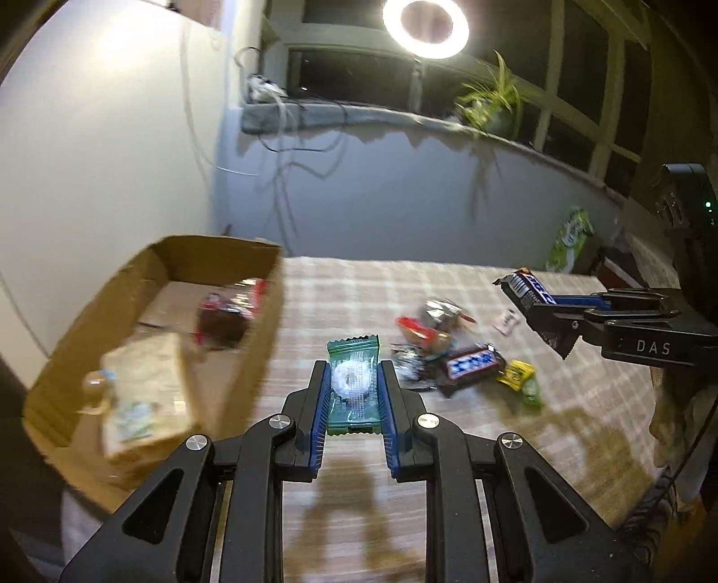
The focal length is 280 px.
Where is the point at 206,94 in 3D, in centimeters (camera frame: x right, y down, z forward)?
(-30.2, -40.8, 38.5)

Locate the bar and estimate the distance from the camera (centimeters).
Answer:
(525,282), 17.1 centimeters

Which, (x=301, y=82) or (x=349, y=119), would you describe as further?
(x=301, y=82)

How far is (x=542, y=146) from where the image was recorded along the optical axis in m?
1.301

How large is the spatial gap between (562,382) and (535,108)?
182.5 cm

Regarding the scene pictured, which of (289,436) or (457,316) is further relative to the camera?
(457,316)

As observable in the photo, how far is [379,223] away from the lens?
0.765 metres

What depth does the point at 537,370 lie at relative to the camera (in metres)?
0.249

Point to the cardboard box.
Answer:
[265,323]

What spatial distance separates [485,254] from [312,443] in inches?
37.23

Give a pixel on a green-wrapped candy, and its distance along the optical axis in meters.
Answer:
(352, 358), 0.128 meters

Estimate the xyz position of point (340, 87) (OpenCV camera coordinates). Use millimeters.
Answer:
(-78, -1068, 1113)

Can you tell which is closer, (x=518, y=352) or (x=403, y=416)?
(x=403, y=416)

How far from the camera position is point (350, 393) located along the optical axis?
111 mm

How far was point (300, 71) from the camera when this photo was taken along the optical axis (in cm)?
102.7

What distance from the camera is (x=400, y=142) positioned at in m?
0.626

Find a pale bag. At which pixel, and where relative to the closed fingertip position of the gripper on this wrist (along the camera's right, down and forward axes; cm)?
(143, 395), offset (-14.5, 3.3, 0.8)

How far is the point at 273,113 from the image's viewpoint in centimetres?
52.8

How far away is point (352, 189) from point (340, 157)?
95 millimetres

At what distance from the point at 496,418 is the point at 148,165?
0.511 m

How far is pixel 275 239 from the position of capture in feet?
2.494

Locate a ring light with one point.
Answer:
[425,24]

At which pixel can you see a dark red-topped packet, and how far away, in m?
(224, 318), 0.217 m
